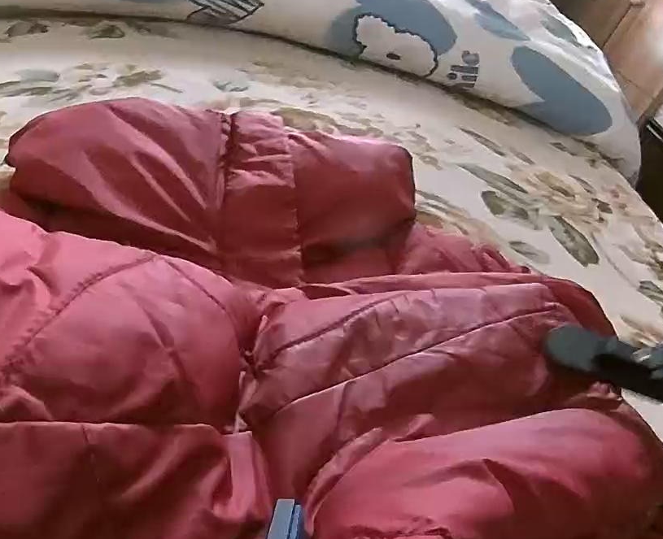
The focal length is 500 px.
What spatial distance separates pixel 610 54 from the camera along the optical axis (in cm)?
184.4

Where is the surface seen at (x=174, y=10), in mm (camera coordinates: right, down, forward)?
(-190, -332, 559)

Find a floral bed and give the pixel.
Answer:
[534,176]

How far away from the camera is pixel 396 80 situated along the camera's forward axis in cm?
63.7

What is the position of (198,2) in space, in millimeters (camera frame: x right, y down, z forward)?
(-161, -340, 561)

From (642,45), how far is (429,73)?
170.9 centimetres

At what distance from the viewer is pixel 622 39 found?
5.847 feet

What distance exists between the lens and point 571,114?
76.5cm

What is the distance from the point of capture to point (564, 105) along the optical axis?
2.462 feet

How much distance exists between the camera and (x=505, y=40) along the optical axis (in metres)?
0.692

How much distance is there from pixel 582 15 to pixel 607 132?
5.086 ft

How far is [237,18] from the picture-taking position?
581 millimetres

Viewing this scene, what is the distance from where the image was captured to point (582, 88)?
0.746m

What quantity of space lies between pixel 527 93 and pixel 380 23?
0.259 meters

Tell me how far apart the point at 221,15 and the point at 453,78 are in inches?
12.92
